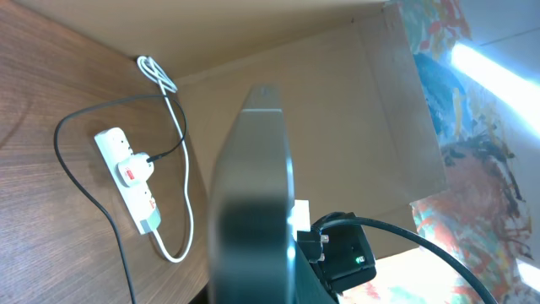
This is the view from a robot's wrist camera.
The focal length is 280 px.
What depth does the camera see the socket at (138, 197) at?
19.9 in from the camera.
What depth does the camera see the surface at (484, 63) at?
85.5 in from the camera.
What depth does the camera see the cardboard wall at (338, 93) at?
34.6 in from the camera.
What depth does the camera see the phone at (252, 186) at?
2.0 in from the camera.
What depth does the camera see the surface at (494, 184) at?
88.7 in from the camera.
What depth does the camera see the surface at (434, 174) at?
34.9 in from the camera.
